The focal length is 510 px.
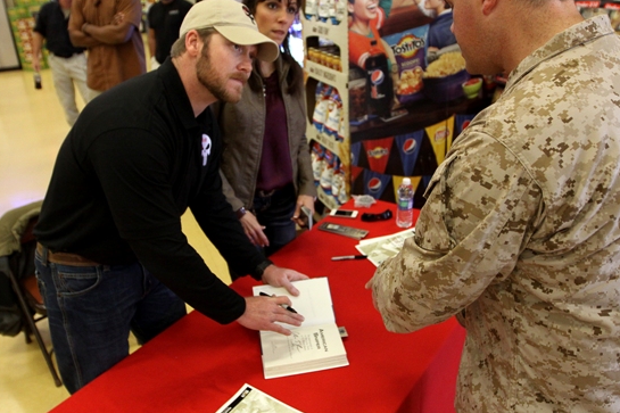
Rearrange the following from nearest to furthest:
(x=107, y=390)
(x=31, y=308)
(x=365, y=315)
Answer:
(x=107, y=390) → (x=365, y=315) → (x=31, y=308)

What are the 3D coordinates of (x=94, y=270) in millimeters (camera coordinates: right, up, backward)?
(-652, -193, -1552)

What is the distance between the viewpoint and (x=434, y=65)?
3.17 metres

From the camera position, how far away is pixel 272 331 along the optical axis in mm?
1496

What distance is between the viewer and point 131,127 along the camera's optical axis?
129cm

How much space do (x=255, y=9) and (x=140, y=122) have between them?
0.92 meters

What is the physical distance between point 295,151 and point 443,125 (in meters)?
1.46

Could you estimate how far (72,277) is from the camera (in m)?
1.56

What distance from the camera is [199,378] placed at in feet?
4.48

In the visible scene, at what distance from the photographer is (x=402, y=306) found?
1053 mm

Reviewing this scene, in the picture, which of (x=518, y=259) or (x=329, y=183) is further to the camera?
(x=329, y=183)

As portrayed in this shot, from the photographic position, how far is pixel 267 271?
1735 mm

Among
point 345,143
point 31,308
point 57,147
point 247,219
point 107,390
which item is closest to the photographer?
point 107,390

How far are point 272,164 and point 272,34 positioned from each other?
55 cm

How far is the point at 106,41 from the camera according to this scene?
4.54 metres

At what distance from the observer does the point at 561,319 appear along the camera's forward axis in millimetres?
915

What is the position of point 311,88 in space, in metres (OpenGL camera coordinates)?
(0.01, 0.93, -3.96)

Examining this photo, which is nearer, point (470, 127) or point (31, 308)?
point (470, 127)

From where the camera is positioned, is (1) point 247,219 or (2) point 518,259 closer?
(2) point 518,259

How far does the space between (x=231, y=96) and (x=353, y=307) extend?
0.76 metres

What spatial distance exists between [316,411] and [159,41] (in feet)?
17.5

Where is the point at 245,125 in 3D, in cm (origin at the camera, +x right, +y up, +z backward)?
(-26, 33, -205)

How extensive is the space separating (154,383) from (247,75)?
892 mm
